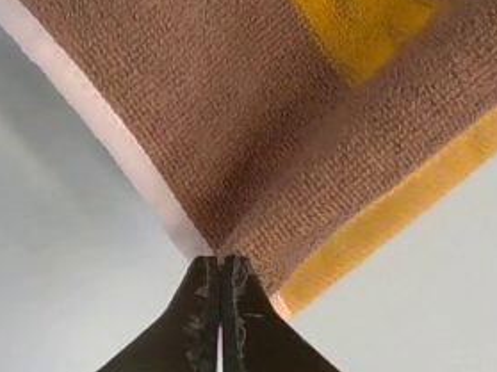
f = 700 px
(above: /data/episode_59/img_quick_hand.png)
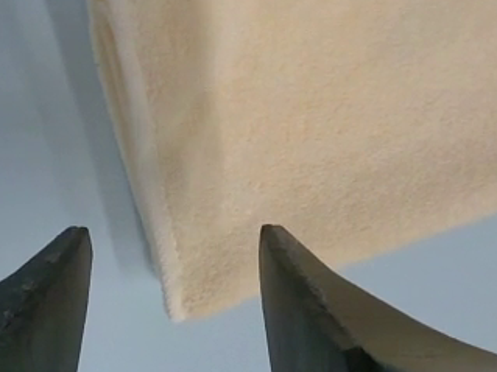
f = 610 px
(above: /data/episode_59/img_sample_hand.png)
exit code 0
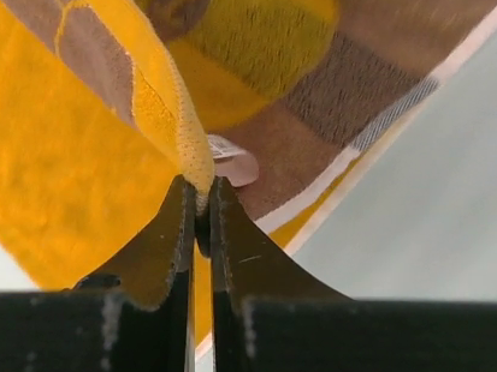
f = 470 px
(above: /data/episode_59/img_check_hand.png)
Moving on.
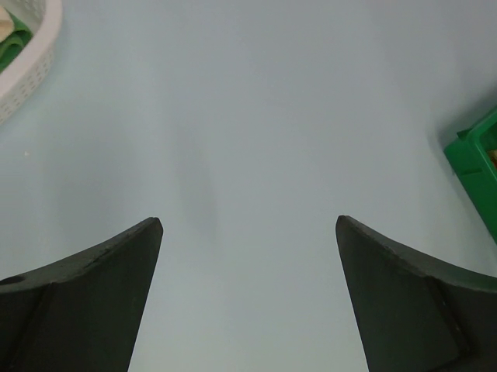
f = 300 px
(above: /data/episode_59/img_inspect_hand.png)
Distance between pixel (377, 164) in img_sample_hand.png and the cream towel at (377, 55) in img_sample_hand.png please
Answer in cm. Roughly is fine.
approx. 4 centimeters
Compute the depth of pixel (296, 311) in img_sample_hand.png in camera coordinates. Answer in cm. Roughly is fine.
approx. 11 centimeters
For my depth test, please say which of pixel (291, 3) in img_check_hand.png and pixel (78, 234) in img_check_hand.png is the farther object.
pixel (78, 234) in img_check_hand.png
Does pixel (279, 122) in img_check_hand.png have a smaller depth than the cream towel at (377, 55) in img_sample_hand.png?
no
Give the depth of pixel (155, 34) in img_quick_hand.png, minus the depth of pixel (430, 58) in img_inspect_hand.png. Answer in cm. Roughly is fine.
-34 centimeters
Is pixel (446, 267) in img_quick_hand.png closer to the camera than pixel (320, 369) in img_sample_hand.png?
no
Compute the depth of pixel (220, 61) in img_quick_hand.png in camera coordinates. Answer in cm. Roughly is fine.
approx. 18 centimeters
